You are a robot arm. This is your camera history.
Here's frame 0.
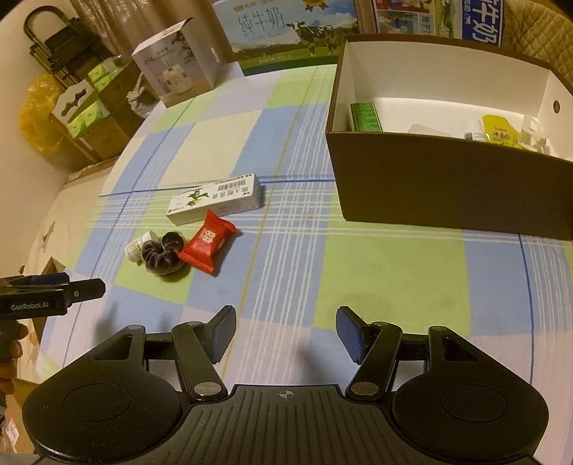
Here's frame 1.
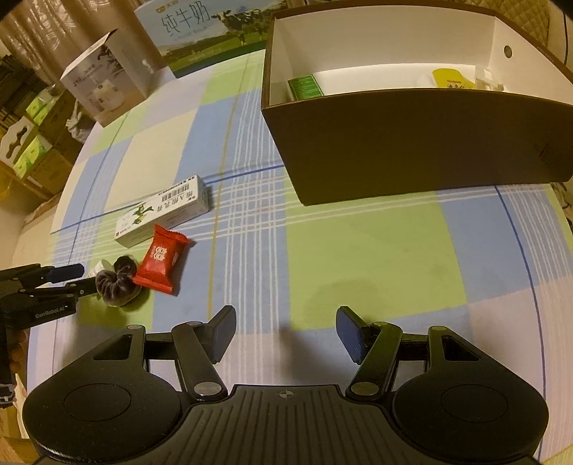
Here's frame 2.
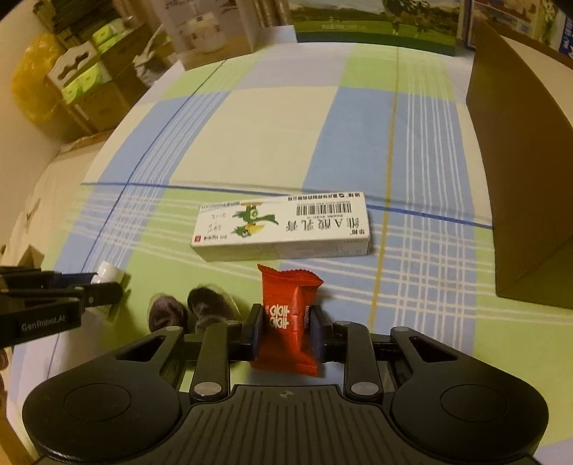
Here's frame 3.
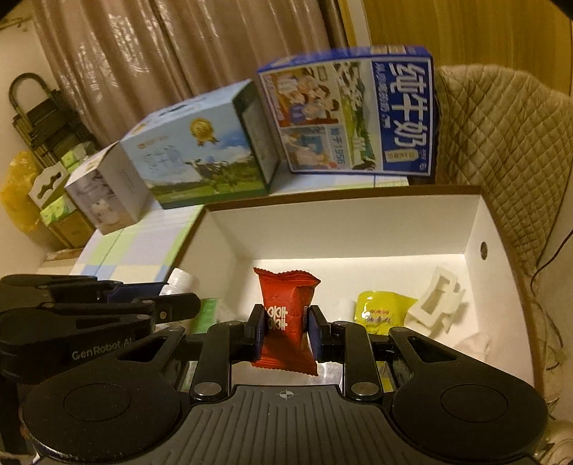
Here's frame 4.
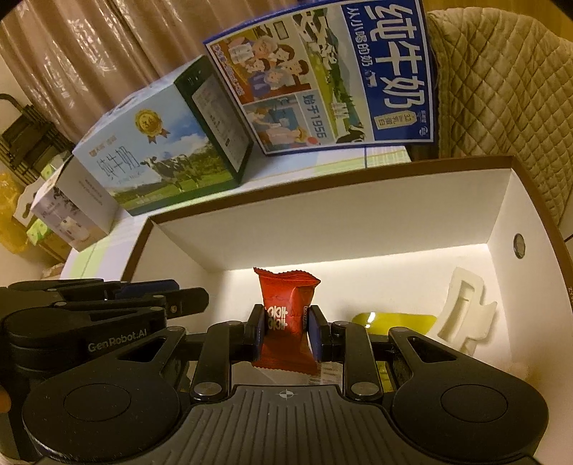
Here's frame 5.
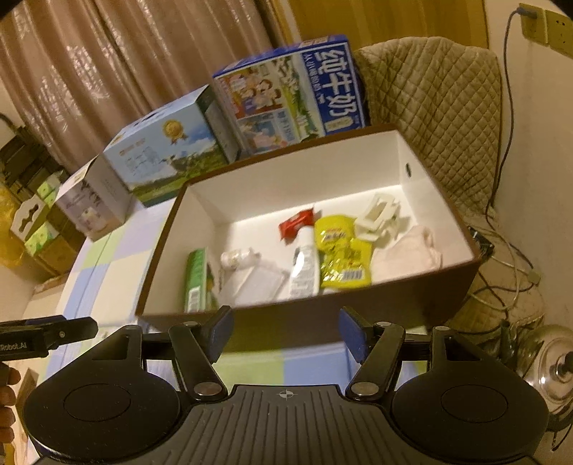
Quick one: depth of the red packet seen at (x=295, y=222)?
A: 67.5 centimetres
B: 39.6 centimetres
B
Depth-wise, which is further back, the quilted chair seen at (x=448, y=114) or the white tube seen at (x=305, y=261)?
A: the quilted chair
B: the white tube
A
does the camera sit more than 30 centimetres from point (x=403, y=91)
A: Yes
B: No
A
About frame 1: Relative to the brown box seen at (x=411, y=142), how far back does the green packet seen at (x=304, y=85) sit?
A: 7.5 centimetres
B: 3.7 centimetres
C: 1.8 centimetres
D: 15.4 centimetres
A
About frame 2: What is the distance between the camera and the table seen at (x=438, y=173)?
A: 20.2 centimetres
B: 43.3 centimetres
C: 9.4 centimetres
A
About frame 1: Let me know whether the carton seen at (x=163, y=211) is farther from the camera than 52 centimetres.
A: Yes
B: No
B
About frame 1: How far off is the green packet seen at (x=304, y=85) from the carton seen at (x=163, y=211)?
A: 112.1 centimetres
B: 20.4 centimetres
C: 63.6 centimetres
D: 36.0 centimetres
B
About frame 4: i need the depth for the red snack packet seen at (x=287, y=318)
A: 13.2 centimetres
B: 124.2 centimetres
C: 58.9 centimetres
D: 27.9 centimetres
A
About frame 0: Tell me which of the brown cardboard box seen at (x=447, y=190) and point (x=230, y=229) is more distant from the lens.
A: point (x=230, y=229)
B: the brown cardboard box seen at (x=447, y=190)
A
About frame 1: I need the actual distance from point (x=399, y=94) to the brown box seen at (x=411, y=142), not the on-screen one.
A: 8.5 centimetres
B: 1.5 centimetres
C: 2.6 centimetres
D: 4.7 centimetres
D
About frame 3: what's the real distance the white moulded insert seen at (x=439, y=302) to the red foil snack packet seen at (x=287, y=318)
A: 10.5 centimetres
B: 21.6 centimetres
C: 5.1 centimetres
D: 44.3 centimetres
B
